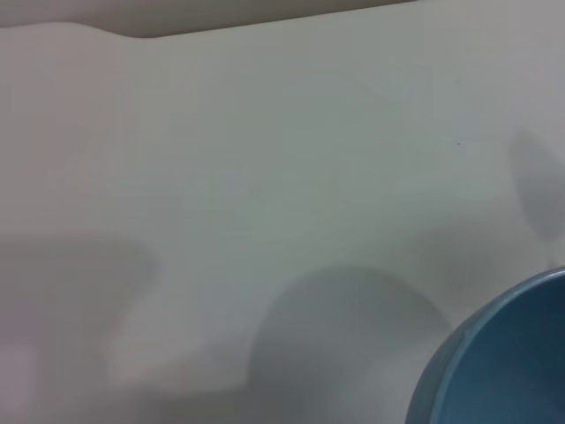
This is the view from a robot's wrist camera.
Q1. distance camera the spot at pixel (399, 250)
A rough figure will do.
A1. Roughly 35 centimeters.

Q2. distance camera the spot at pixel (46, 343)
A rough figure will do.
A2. Roughly 26 centimeters.

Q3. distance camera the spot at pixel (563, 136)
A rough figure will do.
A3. Roughly 46 centimeters.

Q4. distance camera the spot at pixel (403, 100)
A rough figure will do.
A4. Roughly 41 centimeters.

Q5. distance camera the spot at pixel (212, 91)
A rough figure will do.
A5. Roughly 36 centimeters.

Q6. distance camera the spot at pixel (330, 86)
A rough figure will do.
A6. Roughly 40 centimeters.

